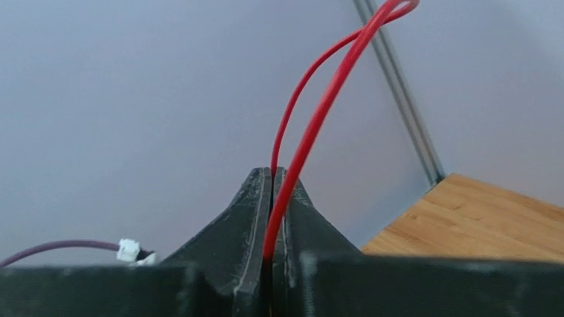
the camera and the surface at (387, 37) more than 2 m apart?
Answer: No
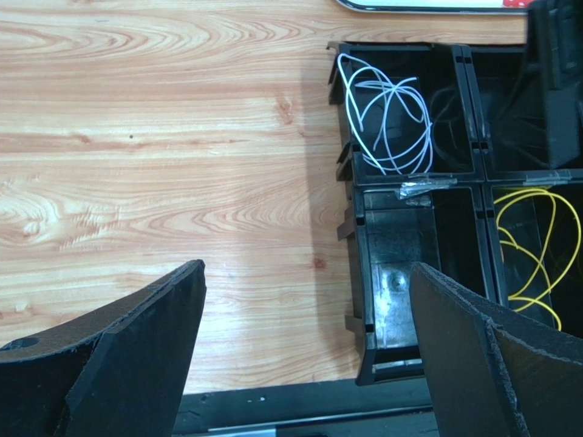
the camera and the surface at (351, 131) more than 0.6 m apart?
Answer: No
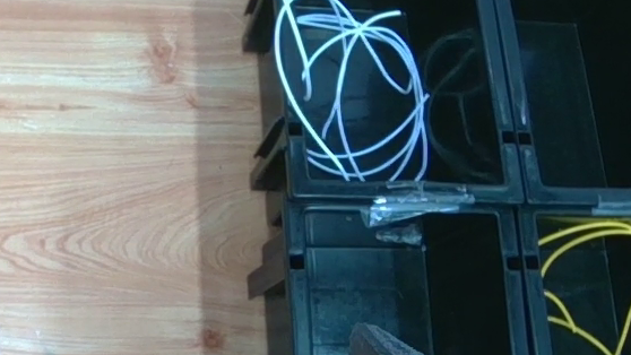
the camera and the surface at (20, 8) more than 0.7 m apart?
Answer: No
